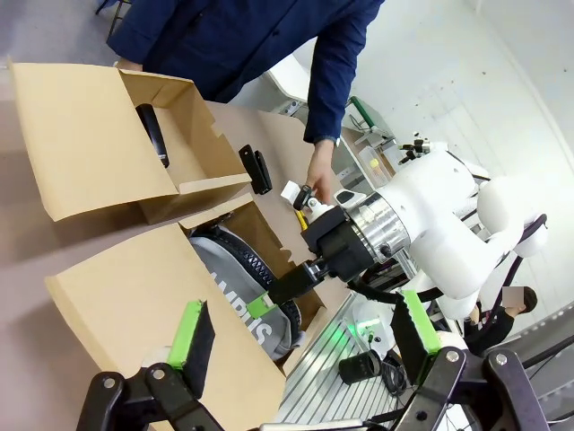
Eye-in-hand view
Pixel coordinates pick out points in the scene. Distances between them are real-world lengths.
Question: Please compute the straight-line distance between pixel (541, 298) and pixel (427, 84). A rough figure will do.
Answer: ~2.7 metres

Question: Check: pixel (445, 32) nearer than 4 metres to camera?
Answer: Yep

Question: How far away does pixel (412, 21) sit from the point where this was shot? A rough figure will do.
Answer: ~2.9 metres

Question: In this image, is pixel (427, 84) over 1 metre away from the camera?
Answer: Yep

